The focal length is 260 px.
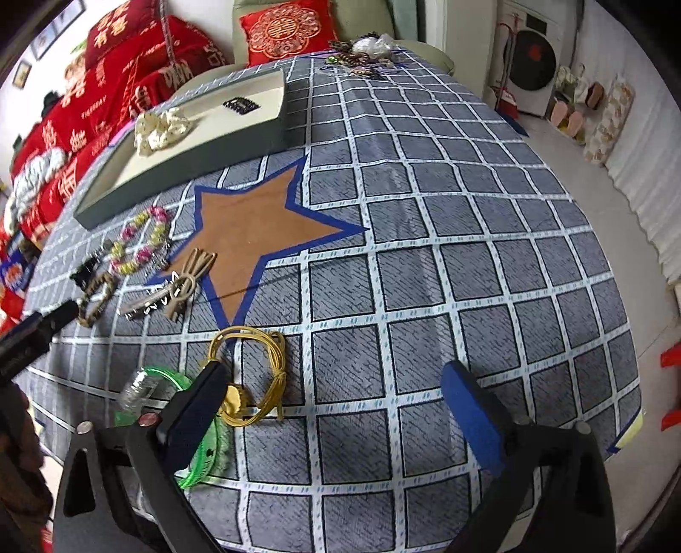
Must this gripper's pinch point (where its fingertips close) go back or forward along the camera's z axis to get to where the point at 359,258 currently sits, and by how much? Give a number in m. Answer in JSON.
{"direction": "forward", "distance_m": 0.023}

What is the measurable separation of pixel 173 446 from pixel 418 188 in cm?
20.0

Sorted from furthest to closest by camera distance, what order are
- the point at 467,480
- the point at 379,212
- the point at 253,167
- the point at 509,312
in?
the point at 253,167 > the point at 379,212 > the point at 509,312 > the point at 467,480

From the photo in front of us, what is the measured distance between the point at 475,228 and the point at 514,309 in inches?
2.32

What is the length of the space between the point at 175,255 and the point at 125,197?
13.2cm

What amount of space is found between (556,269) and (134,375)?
30.0cm

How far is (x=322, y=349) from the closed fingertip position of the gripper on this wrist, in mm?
9

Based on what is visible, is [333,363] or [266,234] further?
[266,234]

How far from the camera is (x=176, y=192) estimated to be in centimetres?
21.1

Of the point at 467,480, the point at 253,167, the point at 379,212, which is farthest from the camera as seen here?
the point at 253,167

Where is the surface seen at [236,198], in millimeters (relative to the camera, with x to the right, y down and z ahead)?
(-78, -74, 191)

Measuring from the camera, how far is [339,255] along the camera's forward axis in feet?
0.503

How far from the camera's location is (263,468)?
108 mm

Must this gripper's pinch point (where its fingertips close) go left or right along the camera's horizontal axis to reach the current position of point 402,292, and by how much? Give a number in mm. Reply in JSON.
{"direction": "right", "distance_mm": 36}

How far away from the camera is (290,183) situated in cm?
18.9

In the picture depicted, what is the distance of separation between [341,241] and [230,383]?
0.340 ft

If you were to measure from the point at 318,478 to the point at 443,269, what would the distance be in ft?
0.431

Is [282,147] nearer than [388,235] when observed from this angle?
No

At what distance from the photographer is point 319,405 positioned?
0.393 ft

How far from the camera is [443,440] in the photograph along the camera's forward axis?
0.104 metres

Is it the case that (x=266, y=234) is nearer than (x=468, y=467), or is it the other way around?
(x=468, y=467)

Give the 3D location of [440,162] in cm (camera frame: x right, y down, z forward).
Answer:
(8.9, -10.6, 18.5)

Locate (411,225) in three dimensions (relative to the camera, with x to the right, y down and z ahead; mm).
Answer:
(49, -41, 157)

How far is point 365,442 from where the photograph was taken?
0.360 ft

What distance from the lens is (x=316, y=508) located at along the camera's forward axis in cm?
9.5

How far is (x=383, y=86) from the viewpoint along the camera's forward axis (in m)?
0.268

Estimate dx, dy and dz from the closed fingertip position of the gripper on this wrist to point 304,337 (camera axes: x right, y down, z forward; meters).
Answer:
(-0.016, -0.012, 0.006)
